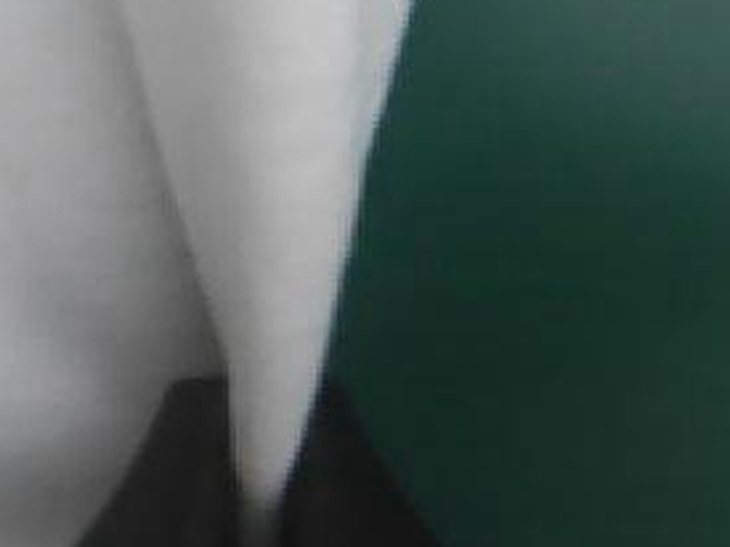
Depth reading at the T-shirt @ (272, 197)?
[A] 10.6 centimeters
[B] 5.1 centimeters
[A] 10.6 centimeters
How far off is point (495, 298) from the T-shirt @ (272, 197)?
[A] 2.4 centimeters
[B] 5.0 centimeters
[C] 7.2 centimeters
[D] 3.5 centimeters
[A] 2.4 centimeters
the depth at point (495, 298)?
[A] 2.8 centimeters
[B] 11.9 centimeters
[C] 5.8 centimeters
[B] 11.9 centimeters
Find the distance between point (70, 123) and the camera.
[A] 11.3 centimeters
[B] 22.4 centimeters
[A] 11.3 centimeters
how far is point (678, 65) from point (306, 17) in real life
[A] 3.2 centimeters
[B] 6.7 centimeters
[A] 3.2 centimeters
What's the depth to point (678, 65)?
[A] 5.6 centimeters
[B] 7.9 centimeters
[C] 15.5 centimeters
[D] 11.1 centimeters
[D] 11.1 centimeters
